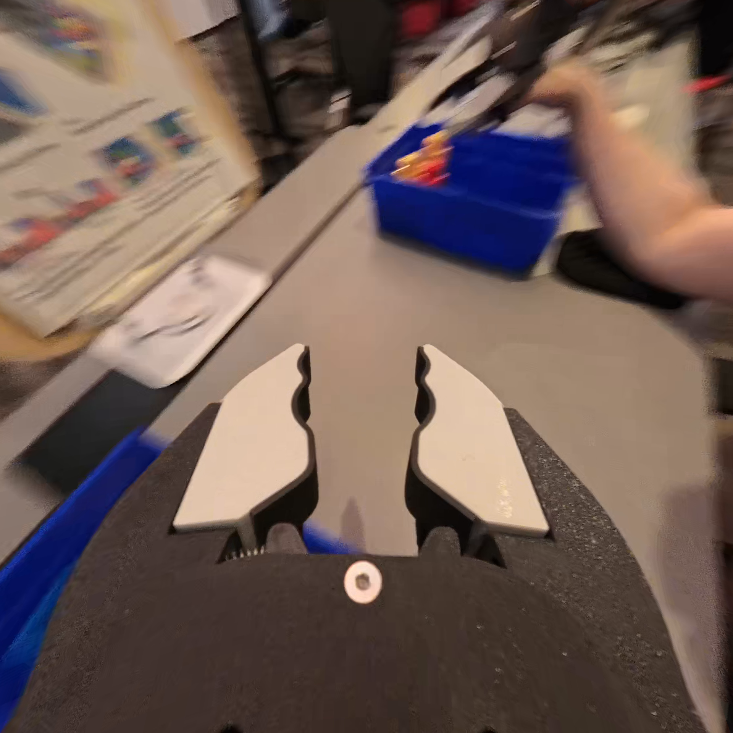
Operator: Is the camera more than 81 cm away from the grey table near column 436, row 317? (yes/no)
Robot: No.
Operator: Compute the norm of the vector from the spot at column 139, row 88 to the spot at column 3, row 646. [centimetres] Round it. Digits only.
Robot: 48
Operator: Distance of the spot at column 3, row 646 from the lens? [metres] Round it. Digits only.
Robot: 0.22
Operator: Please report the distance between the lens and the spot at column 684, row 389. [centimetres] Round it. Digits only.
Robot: 36
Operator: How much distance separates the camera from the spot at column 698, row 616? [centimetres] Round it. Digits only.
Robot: 26
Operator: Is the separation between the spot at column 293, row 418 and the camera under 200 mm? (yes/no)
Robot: Yes.
